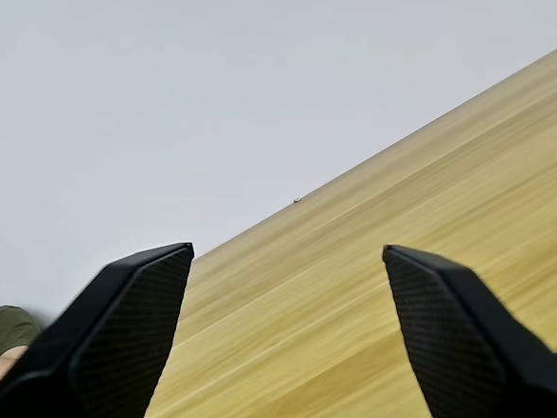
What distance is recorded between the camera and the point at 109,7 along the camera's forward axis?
562 millimetres

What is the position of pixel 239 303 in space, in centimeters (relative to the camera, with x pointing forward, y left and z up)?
(45.6, 6.3, -15.2)

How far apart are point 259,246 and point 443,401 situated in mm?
580

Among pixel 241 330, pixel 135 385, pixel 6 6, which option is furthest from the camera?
pixel 6 6

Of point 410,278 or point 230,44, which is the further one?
point 230,44

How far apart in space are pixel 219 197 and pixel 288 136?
220 millimetres

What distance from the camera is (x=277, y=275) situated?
47.5 cm

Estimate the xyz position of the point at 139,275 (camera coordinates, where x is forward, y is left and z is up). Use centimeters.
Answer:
(6.7, 3.2, -1.6)

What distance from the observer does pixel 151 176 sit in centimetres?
66.8

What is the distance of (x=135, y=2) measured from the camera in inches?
22.20

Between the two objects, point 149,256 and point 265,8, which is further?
point 265,8

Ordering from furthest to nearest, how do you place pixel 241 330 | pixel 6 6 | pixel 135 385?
pixel 6 6, pixel 241 330, pixel 135 385

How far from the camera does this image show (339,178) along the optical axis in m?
0.741

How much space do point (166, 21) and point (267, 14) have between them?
0.199 meters

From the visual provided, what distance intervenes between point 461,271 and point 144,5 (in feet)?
2.323

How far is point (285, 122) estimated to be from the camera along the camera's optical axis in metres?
0.667

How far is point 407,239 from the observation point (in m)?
0.387

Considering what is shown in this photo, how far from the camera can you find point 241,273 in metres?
0.556

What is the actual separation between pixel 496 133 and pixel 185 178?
24.91 inches

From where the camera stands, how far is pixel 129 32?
0.581m

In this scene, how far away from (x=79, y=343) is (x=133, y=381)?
0.067ft

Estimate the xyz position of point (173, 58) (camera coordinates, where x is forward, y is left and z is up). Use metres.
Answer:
(0.604, 0.213, 0.305)

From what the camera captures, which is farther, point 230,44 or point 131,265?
point 230,44
